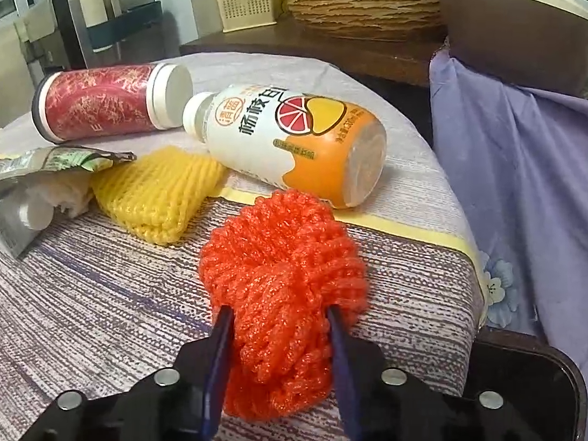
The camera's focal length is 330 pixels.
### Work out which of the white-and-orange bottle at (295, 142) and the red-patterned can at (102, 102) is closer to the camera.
white-and-orange bottle

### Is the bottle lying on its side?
Yes, the bottle is lying on its side.

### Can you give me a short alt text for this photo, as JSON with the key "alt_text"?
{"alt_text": "A black gripper at a cloth-covered table with red and yellow foam netting, a drink bottle and a red patterned container."}

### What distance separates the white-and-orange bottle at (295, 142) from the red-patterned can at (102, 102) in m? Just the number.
0.213

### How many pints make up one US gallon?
One US gallon is made up of eight US pints.

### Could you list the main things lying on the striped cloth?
Red foam netting, yellow foam netting, a bottle, a red container, crumpled packaging

